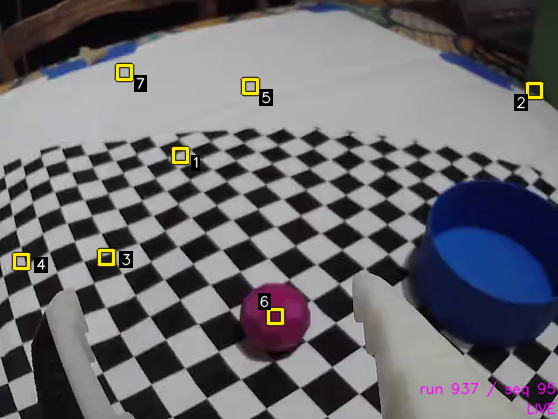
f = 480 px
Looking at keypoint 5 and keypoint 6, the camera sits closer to keypoint 6.
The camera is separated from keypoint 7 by 0.50 m.
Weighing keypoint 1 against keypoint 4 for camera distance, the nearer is keypoint 4.
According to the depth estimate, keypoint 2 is 0.54 m from the camera.
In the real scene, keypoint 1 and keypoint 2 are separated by 0.44 m, point to point.
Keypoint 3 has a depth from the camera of 0.27 m.
